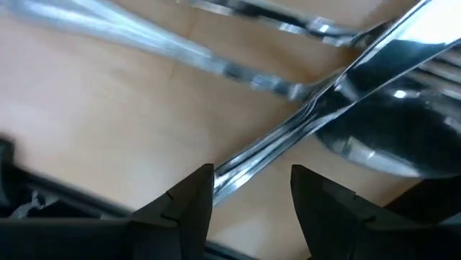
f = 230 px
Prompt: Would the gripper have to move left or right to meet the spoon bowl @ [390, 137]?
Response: right

